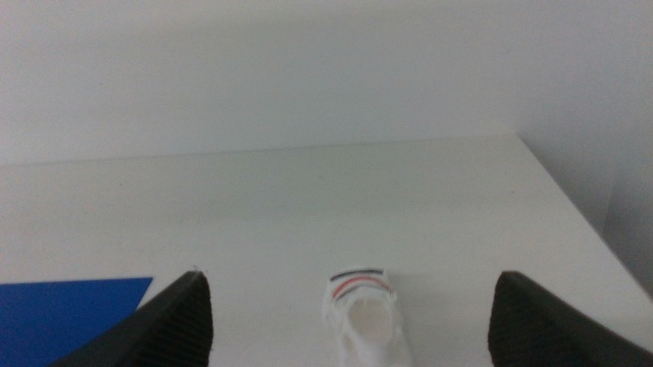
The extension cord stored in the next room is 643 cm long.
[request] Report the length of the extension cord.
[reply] The extension cord is 643 cm long.
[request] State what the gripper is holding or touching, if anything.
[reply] The gripper doesn't appear to be holding or touching anything.
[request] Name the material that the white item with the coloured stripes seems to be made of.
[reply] Fabric, probably a soft knit
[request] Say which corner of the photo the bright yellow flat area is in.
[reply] It's blue, not yellow, at the lower left
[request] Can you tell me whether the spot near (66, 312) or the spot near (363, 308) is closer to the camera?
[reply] the spot near (363, 308)
